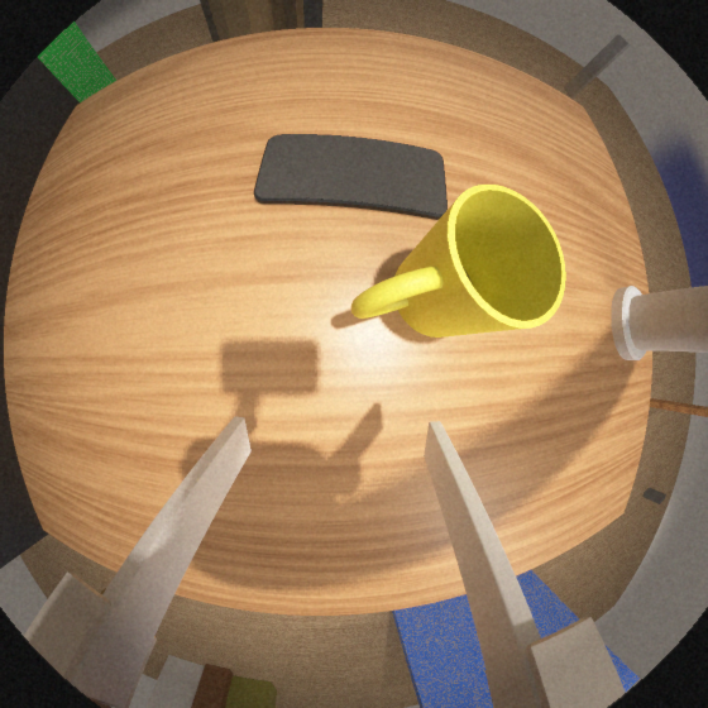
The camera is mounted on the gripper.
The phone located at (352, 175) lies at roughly 17.2 cm from the camera.
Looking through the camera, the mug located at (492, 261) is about 15.1 cm away.
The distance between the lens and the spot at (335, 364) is 18.2 cm.
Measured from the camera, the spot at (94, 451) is 16.2 cm away.
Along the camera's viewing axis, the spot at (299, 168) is 16.8 cm out.
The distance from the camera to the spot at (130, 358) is 16.7 cm.
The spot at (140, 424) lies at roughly 16.8 cm from the camera.
